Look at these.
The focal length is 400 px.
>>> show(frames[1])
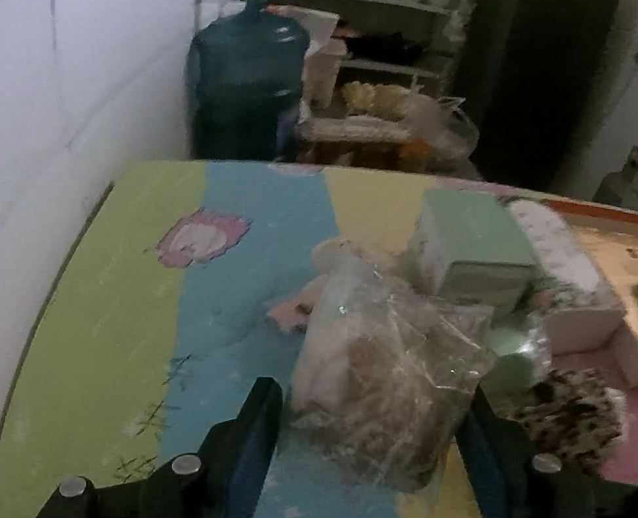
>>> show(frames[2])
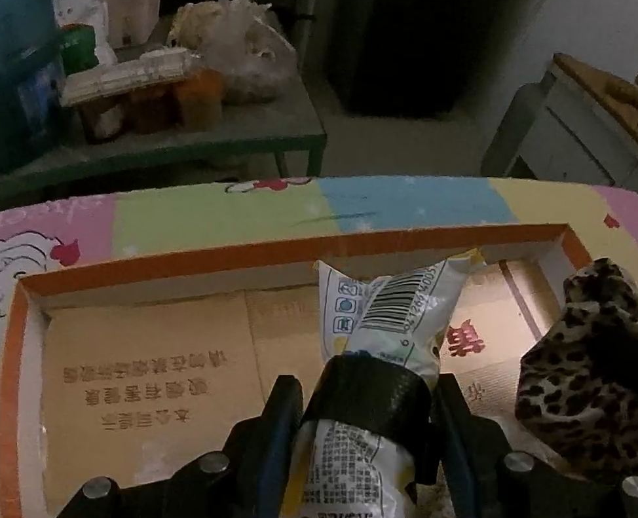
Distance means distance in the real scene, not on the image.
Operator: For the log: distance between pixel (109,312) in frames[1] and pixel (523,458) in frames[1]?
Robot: 28.0 centimetres
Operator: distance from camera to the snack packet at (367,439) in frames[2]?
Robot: 8.4 centimetres
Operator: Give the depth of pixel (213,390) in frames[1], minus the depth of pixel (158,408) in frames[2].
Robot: 8.2 centimetres
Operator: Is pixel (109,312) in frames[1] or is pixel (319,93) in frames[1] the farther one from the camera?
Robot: pixel (319,93) in frames[1]
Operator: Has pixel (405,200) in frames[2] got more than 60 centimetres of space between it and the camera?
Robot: no
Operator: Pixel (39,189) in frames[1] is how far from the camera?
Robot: 27.5 centimetres
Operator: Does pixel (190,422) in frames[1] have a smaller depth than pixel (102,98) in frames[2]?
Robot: yes
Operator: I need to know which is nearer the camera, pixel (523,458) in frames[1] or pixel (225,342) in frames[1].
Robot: pixel (523,458) in frames[1]
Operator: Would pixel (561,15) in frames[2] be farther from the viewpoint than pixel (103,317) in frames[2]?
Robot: yes
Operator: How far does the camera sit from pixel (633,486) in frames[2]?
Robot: 5.2 centimetres
